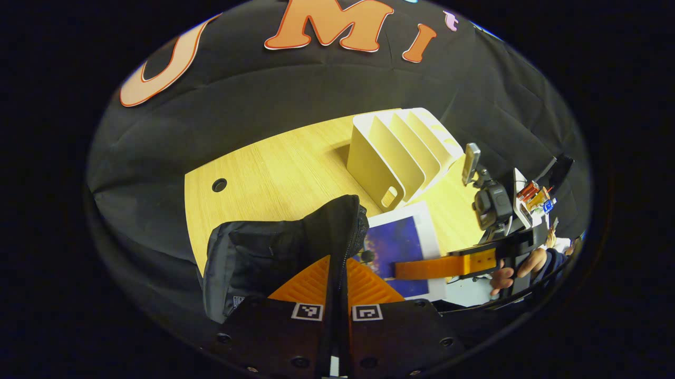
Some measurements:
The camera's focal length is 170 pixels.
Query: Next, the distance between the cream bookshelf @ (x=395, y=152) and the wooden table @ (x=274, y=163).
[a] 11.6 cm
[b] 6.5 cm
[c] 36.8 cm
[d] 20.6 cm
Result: c
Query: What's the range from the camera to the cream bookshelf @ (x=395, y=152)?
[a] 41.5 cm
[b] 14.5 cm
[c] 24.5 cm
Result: a
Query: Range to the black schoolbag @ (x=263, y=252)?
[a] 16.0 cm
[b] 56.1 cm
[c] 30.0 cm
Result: c
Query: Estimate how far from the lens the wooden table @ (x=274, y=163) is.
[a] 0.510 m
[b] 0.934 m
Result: a
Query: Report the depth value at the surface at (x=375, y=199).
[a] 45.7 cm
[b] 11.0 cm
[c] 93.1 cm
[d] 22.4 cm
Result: a
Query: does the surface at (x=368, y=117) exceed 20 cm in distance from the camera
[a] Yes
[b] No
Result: a
